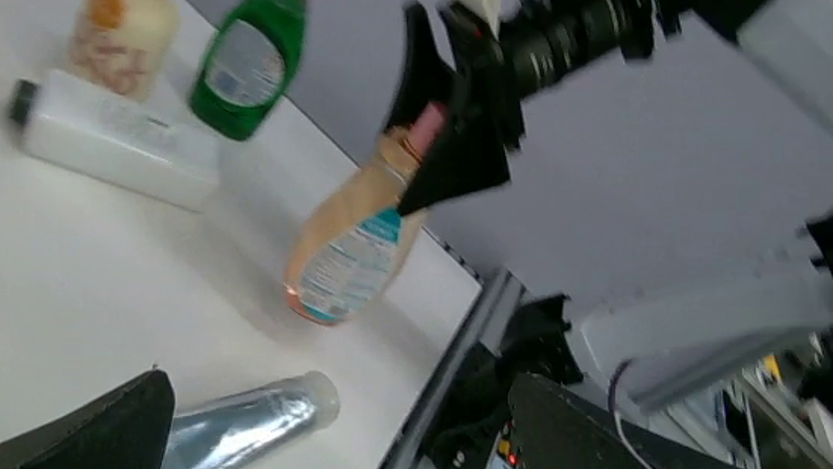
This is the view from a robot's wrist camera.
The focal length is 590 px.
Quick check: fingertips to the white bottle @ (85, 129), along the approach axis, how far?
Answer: 0.345 metres
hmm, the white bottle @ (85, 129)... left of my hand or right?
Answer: left
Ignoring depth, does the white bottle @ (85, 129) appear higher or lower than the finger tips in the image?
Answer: higher
